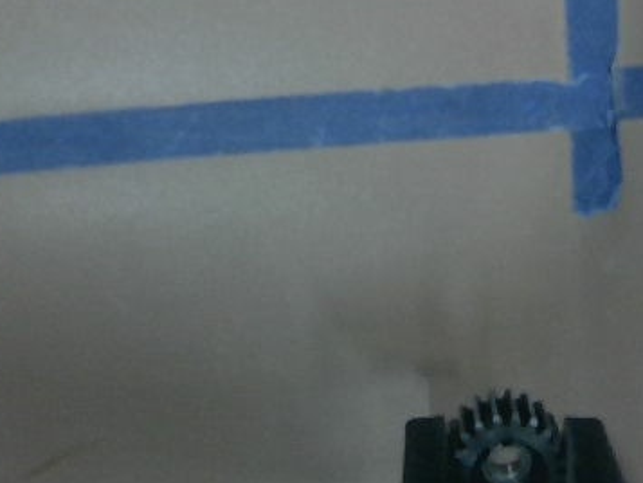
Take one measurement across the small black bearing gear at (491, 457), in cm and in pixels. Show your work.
Physical span ~ 1.8 cm
Endpoints: (452, 457), (561, 457)
Span in the image = 561 - 452 = 109 px
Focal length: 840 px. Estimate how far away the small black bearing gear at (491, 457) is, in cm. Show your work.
Depth = focal length * physical span / span in the image = 840 * 1.8 / 109 = 13.9 cm
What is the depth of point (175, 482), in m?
0.167
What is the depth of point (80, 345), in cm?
16.1
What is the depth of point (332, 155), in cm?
15.8
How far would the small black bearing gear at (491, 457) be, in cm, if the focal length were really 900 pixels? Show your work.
Depth = focal length * physical span / span in the image = 900 * 1.8 / 109 = 14.9 cm
